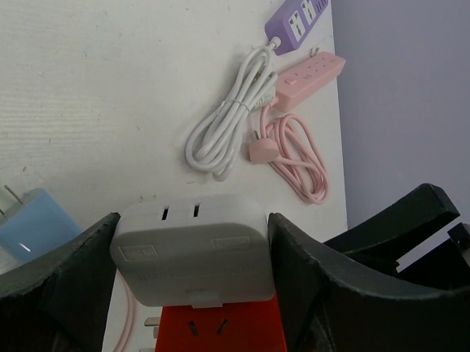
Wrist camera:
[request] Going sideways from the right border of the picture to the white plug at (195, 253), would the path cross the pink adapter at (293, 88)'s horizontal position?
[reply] yes
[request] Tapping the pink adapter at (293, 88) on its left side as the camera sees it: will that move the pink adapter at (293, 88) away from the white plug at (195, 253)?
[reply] yes
